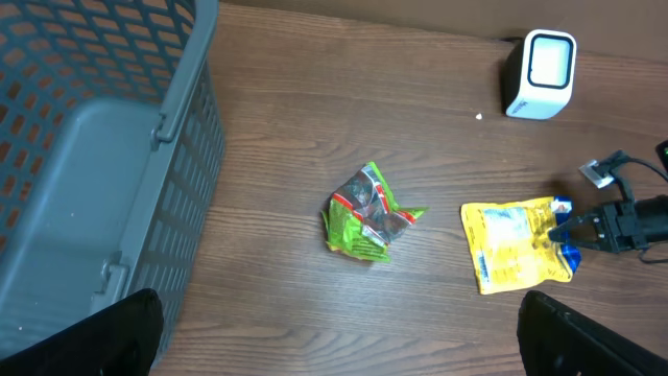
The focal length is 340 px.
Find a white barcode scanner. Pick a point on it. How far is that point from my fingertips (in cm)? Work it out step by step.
Where the fingertips would meet: pixel (333, 309), depth ≈ 9.5 cm
White barcode scanner: pixel (539, 68), depth ≈ 54.5 cm
Ahead = object depth − fingertip depth = 54.5 − 9.5 = 45.0 cm
Right of the fingertips ≈ 33.0 cm
Down from the fingertips ≈ -22.9 cm
Straight-line distance = √(ahead² + right² + down²) = √(45.0² + 33.0² + (-22.9)²) = 60.3 cm
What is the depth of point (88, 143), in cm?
51.8
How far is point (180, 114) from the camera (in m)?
0.252
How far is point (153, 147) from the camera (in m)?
0.246
